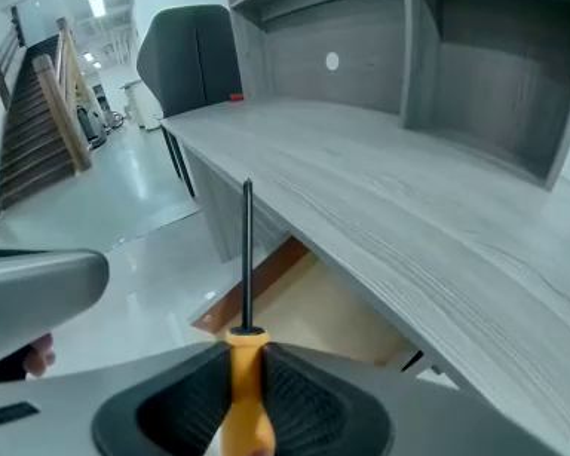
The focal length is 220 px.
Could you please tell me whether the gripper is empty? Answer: No, the gripper is holding a screwdriver.
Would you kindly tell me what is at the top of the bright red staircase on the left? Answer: The staircase on the left is not bright red; it has dark steps and a light wooden railing.
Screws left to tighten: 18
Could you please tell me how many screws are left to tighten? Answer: 18 screws
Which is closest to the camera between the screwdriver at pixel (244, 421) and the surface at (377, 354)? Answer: The screwdriver at pixel (244, 421)
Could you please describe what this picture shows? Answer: A gripper holds a tool with a yellow-orange handle beside a grey wood-grain desk with shelves, with an open drawer below and a staircase in the background.
